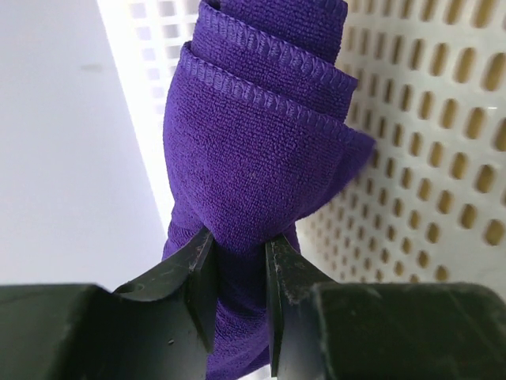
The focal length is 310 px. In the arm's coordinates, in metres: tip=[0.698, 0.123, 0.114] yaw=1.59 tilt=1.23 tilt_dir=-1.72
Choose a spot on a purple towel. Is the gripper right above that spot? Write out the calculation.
Purple towel: pixel (261, 148)
Where the gripper would land: (364, 194)
Gap right in the image ≈ 0.016 m, after correcting for the viewing angle (in raw pixels, the point is left of the landing spot)
Gap up in the image ≈ 0.056 m
Image right, in the arm's axes = (cos(yaw), sin(yaw)) = (cos(1.59), sin(1.59)) = (-0.019, 1.000)
Image up, in the arm's axes = (-sin(yaw), cos(yaw)) = (-1.000, -0.019)
Move = gap right · image right + gap up · image up = 0.016 · (-0.019, 1.000) + 0.056 · (-1.000, -0.019) = (-0.056, 0.015) m
Target = tip + move = (0.698, 0.123) + (-0.056, 0.015) = (0.642, 0.138) m
Distance to move = √((-0.056)² + 0.015²) = 0.058 m
Lined up (within 0.02 m)? 0.058 ≥ 0.02, so no
